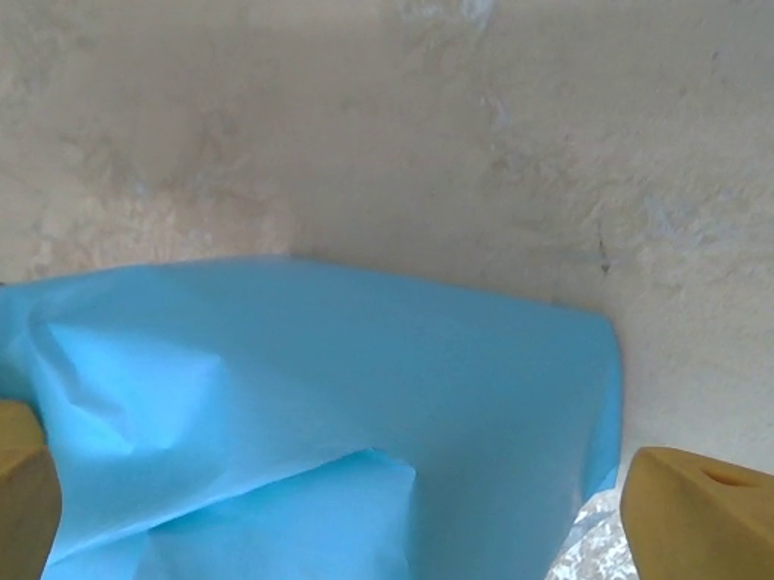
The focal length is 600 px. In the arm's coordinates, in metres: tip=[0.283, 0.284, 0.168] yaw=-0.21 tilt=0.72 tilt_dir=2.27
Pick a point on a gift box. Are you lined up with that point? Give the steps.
Gift box: pixel (324, 392)
Going straight down, the gripper lands at: (372, 456)
Error right in the image ~ -0.018 m
Error up in the image ~ 0.006 m
Image right, in the arm's axes = (cos(yaw), sin(yaw)) = (cos(-0.21), sin(-0.21)) = (0.978, -0.208)
Image up, in the arm's axes = (-sin(yaw), cos(yaw)) = (0.208, 0.978)
Move = error right * image right + error up * image up = -0.018 * (0.978, -0.208) + 0.006 * (0.208, 0.978) = (-0.016, 0.010) m
Target = tip + move = (0.283, 0.284) + (-0.016, 0.010) = (0.267, 0.294) m
Length of the move = sqrt((-0.016)**2 + 0.010**2) = 0.019 m
Lined up (within 0.02 m)? 0.019 < 0.02, so yes
